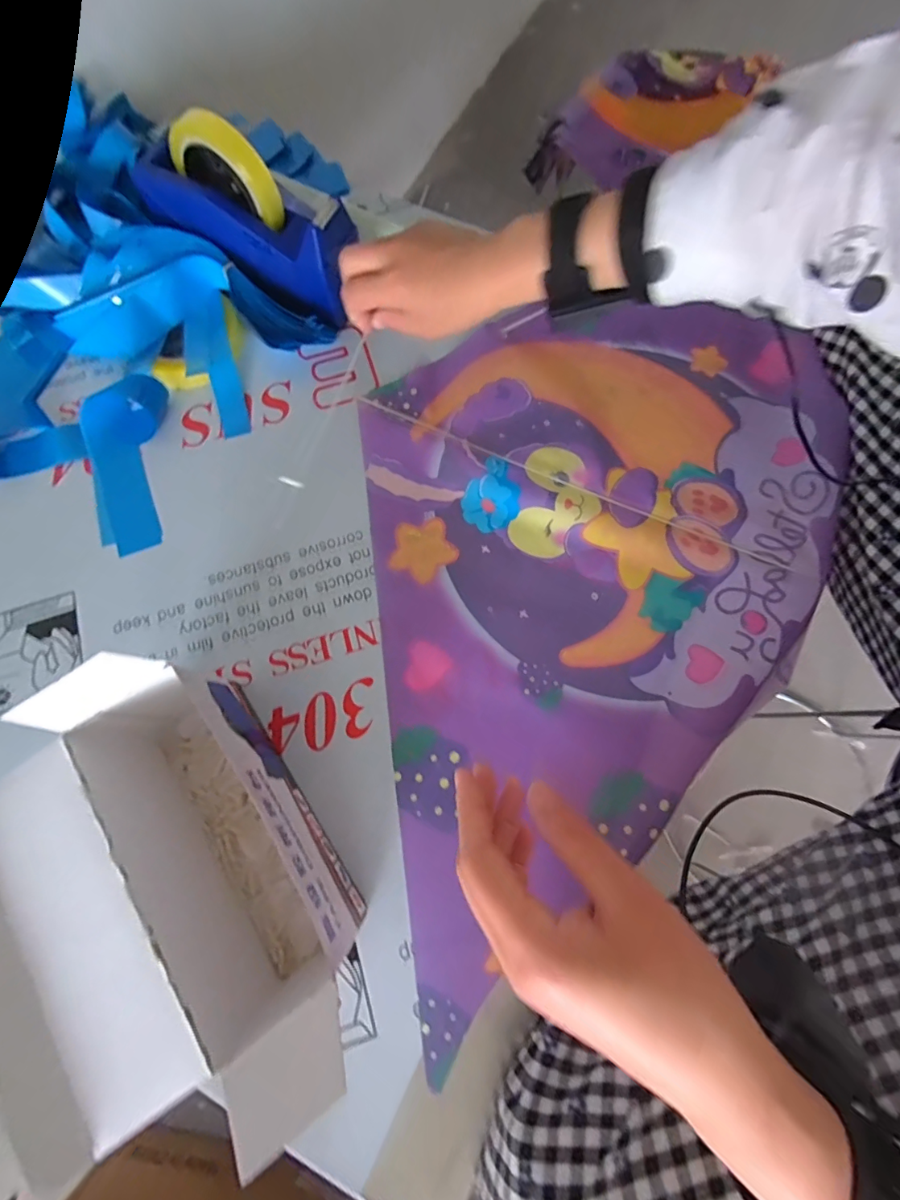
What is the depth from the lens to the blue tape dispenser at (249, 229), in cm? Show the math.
Edge pixels: (131, 170), (346, 320)
Actual span parallel to the image plane ≈ 25.0 cm
Apparent span = √((346 − 131)² + (320 − 170)²) = 262 px
Focal length ≈ 490 px
Depth = focal length × actual span ÷ apparent span = 490 × 25.0 ÷ 262 = 46.8 cm
